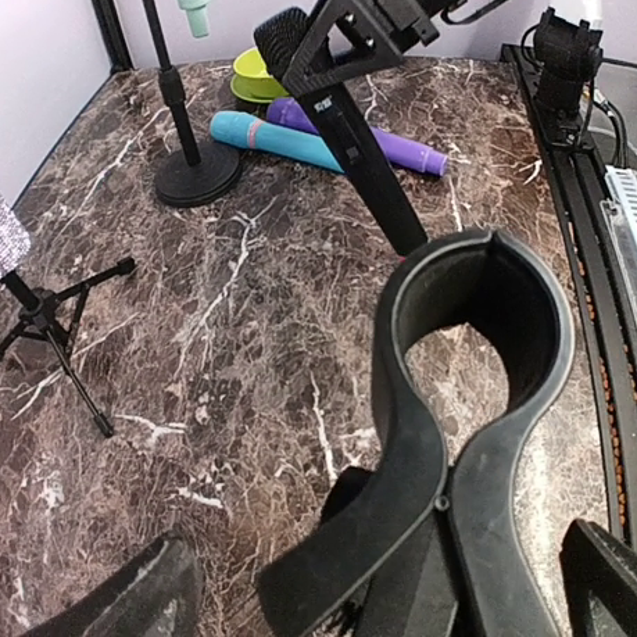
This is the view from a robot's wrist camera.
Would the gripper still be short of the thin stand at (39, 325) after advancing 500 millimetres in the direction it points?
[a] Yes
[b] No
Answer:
b
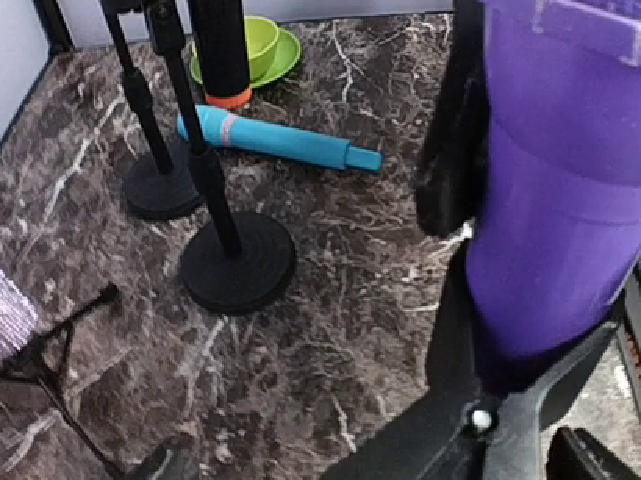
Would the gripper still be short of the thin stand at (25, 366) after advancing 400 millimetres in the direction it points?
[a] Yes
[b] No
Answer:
b
